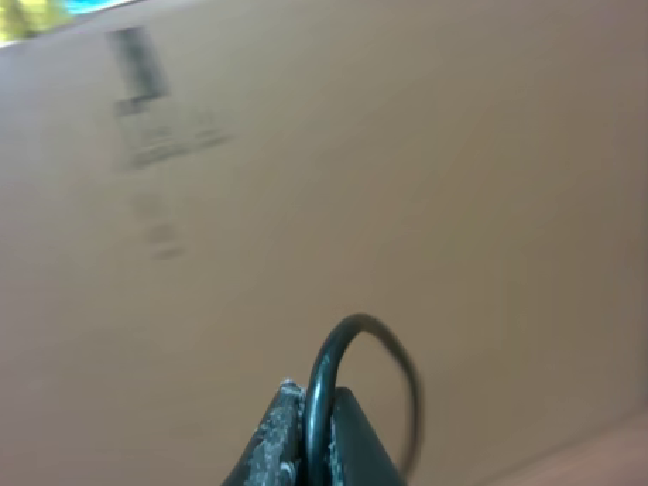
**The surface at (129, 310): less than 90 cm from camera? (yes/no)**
Yes

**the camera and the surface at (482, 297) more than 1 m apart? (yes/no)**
No

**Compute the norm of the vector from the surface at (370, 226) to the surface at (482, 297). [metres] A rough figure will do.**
0.19 m

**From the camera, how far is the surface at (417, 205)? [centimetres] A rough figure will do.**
54 cm

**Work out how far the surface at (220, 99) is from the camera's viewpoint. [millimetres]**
459 mm

